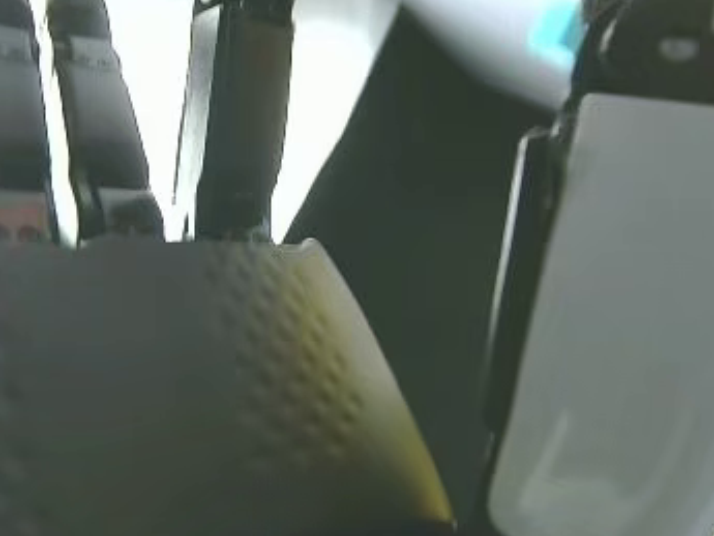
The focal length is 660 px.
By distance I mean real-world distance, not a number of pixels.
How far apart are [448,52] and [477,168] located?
0.518ft

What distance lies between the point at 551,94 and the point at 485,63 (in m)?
0.075

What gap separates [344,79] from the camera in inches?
22.81

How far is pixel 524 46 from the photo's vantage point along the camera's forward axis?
564 millimetres

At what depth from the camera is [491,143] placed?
0.813 meters

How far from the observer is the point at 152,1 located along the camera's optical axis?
35.9cm

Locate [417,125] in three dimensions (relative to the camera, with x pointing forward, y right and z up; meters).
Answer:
(0.720, 0.063, 0.155)

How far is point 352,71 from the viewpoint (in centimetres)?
58.2

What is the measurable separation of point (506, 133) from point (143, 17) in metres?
0.545

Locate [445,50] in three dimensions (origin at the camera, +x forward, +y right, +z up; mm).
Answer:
(702, 94, 232)

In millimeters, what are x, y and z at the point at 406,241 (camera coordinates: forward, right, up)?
(797, 55, 33)

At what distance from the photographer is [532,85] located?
70.1 cm

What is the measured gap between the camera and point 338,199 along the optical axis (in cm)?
66.4

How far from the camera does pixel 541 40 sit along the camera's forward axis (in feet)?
1.399

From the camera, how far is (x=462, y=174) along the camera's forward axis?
80.3cm
